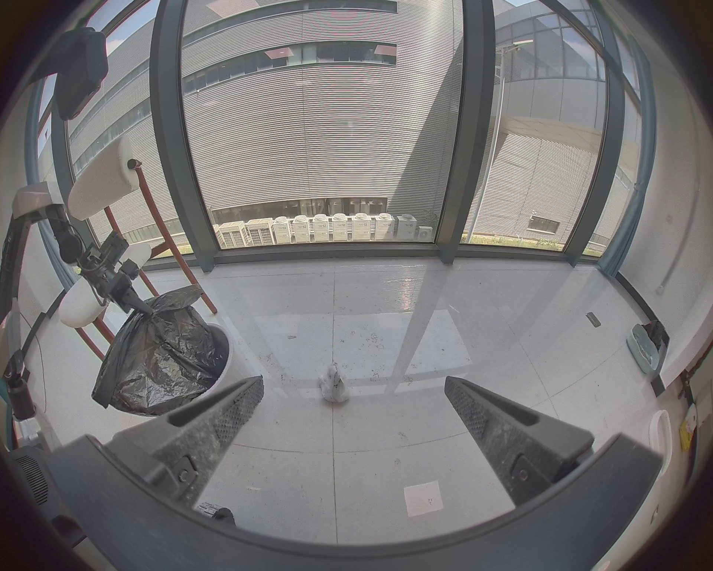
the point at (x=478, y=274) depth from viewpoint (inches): 40
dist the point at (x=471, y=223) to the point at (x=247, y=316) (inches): 53
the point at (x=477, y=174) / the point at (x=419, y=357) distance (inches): 35
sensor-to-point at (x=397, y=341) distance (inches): 27
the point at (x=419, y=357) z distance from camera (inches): 25
